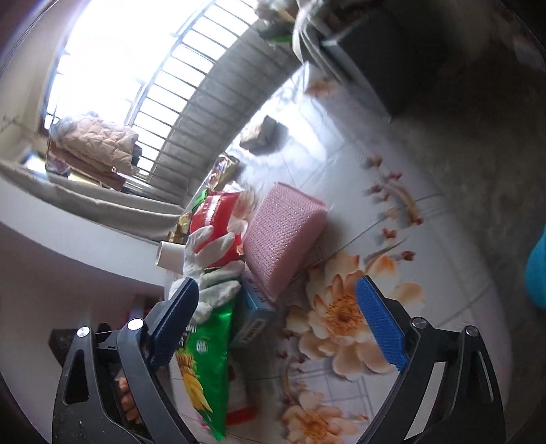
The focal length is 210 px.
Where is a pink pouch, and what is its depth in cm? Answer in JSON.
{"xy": [289, 221], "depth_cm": 20.4}
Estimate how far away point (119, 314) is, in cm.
95.5
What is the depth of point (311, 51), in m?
0.574
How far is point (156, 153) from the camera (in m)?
1.799
